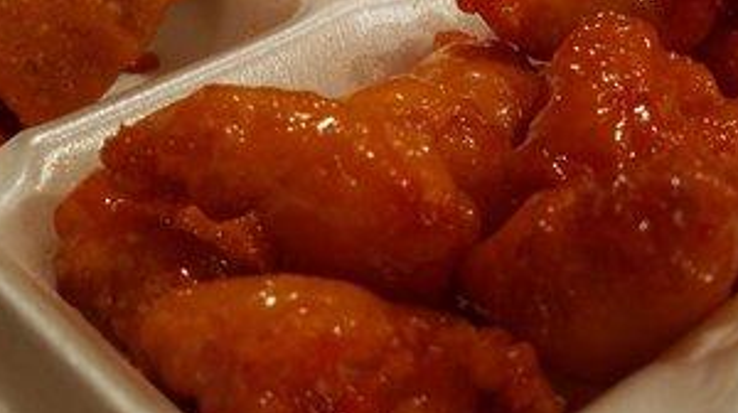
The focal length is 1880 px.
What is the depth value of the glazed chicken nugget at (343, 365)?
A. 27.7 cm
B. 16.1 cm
A
